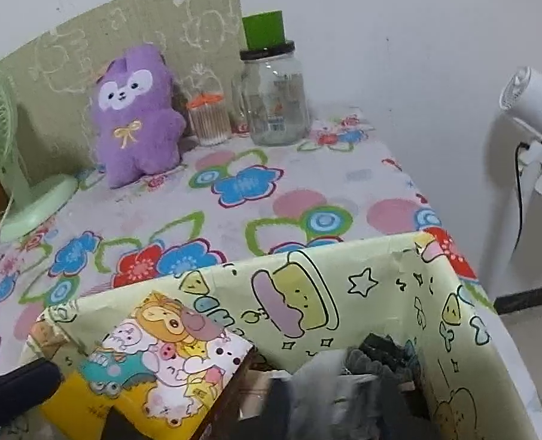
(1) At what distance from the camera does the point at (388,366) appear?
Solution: About 14.7cm.
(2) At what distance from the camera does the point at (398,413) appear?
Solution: About 8.5cm.
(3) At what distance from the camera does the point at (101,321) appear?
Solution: About 15.8cm.
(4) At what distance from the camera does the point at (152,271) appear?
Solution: About 33.3cm.
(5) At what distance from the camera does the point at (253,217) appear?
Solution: About 36.8cm.
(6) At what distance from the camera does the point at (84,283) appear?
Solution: About 34.7cm.
